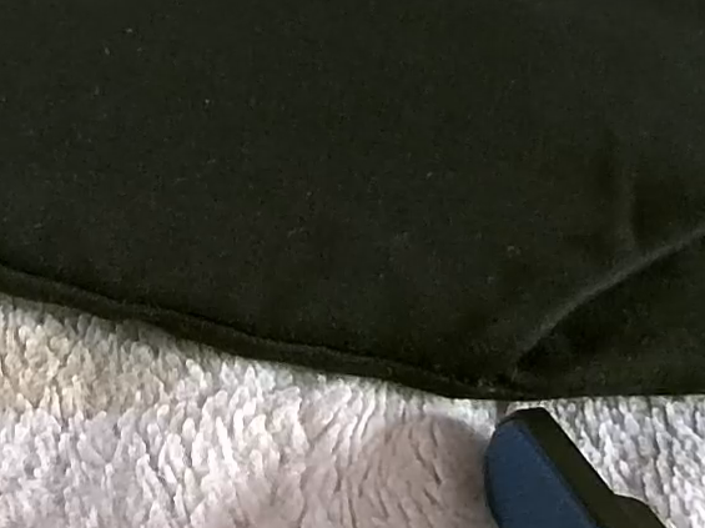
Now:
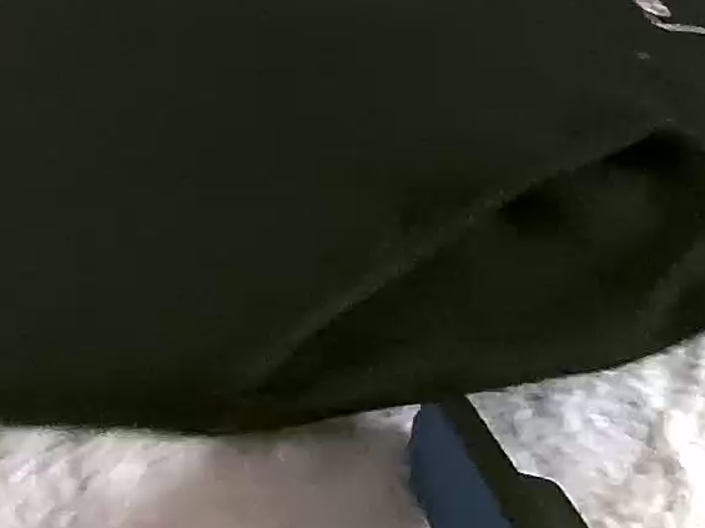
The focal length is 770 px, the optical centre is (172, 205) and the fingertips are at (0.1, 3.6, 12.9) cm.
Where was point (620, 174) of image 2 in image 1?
out of view
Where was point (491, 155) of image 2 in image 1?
out of view
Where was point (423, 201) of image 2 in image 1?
[651, 208]
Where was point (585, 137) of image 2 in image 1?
out of view
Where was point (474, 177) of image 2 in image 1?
[695, 195]
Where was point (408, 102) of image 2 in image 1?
[626, 113]
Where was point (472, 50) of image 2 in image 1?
[674, 80]
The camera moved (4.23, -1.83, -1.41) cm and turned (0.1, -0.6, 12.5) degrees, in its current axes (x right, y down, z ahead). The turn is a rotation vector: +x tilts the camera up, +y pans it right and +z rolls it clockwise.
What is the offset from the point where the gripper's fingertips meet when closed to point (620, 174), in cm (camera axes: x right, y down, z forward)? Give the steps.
In image 1: out of view, so can't triangulate
Estimated depth ≈ 13.3 cm
Right of the camera ≈ 8.8 cm
Down from the camera ≈ -0.6 cm
From the fingertips = (right, down, depth) - fingertips = (8.8, -0.6, 13.3) - (0.1, 3.6, 12.9) = (8.7, -4.2, 0.4) cm
Between the fingers? no
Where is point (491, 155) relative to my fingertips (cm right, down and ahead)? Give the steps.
In image 1: out of view, so can't triangulate
Estimated depth ≈ 14.0 cm
Right of the camera ≈ 6.2 cm
Down from the camera ≈ -1.0 cm
From the fingertips = (right, down, depth) - fingertips = (6.2, -1.0, 14.0) - (0.1, 3.6, 12.9) = (6.1, -4.6, 1.1) cm
Between the fingers? no
